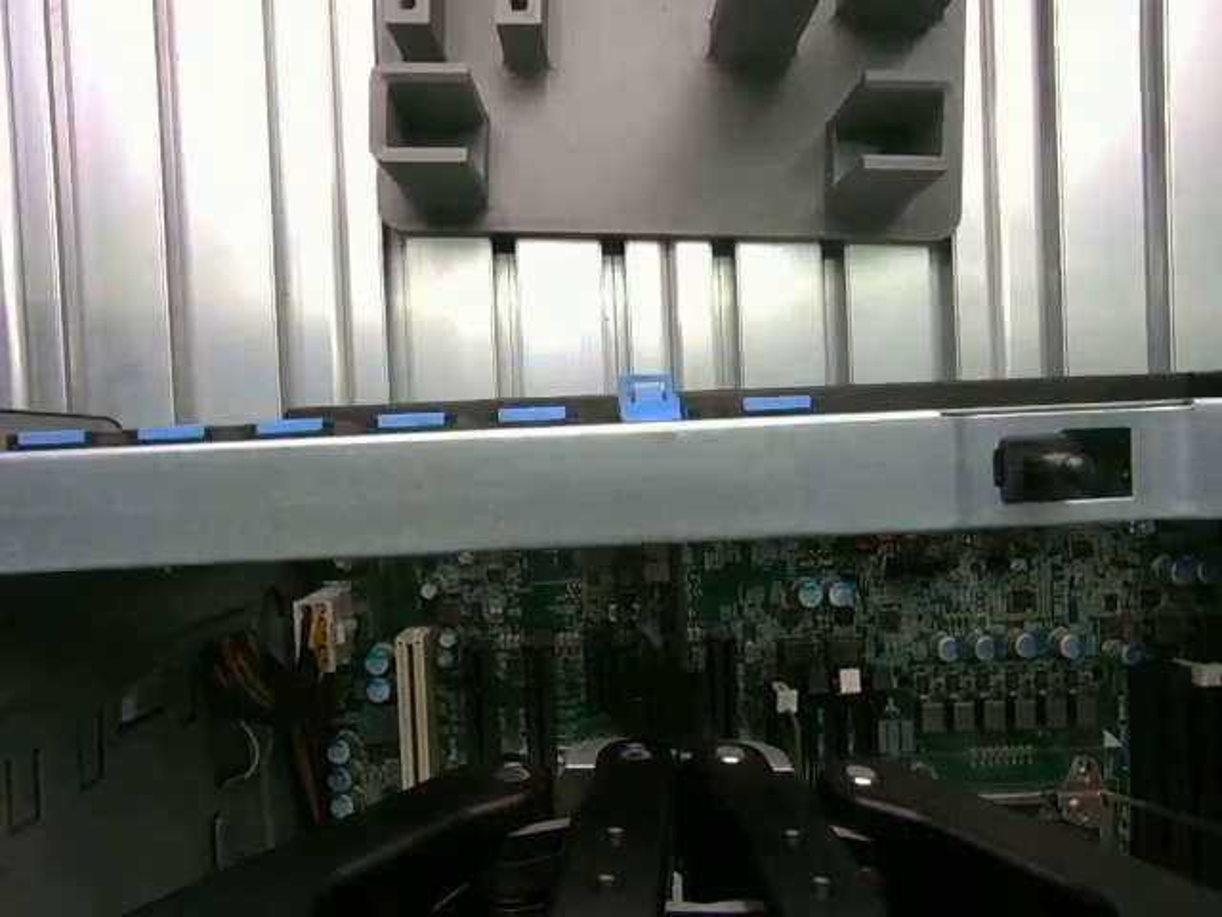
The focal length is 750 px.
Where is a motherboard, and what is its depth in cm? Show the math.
Pixel: (969, 654)
Edges: (329, 695), (1139, 659)
Apparent size = √((1139 - 329)² + (695 - 659)²) = 811 px
Real size ≈ 27.1 cm
Distance = focal length × real size / apparent size = 750 × 27.1 / 811 = 25.1 cm
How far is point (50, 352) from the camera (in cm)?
26.8
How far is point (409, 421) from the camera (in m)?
0.126
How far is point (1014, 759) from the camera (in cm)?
25.3
